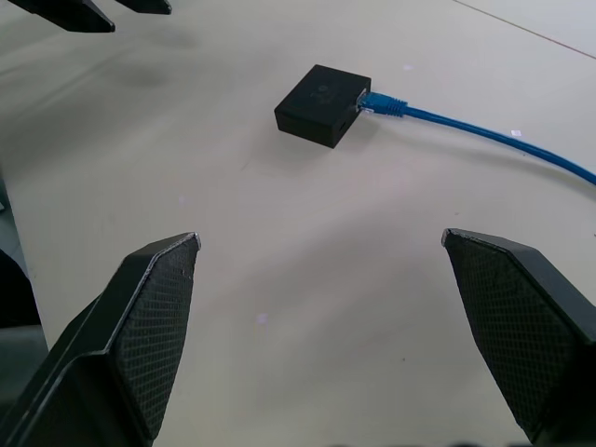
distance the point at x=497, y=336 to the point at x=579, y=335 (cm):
2.0
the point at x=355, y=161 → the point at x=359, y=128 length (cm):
2.7
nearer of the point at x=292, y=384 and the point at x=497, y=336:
point at x=497, y=336
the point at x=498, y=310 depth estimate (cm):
7.6
